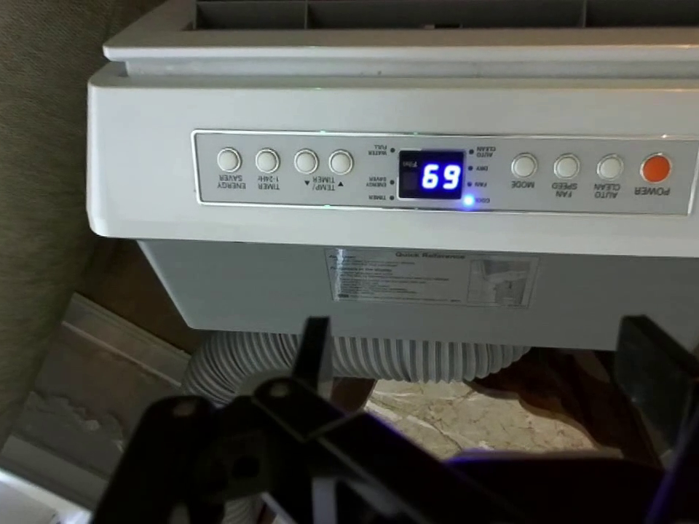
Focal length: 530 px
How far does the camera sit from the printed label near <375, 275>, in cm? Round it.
Relative to the camera, the printed label near <375, 275> sits at a depth of 40 cm.
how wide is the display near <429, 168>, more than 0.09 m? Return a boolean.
false
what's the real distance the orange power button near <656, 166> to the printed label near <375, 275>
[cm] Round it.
A straight line from the orange power button near <656, 166> to the printed label near <375, 275> would be 20 cm long.
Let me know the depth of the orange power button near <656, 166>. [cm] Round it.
Seen from the camera, the orange power button near <656, 166> lies at a depth of 32 cm.
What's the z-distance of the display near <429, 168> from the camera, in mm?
The z-distance from the camera to the display near <429, 168> is 337 mm.
